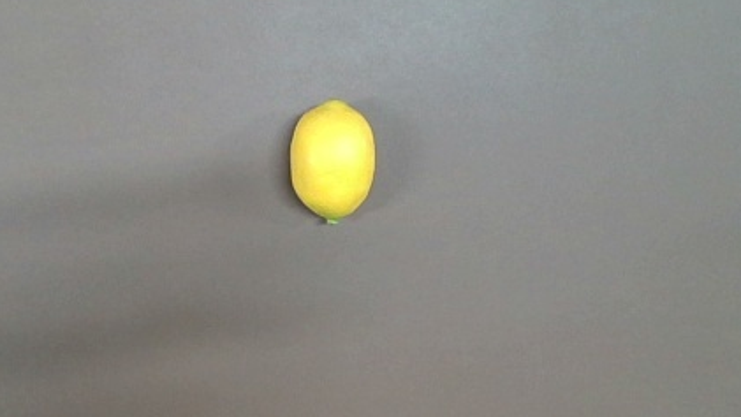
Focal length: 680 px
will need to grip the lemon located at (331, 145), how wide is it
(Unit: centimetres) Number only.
6.1
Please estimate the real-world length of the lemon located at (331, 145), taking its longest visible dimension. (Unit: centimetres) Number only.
9.0
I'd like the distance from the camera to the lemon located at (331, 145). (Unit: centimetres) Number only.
49.2
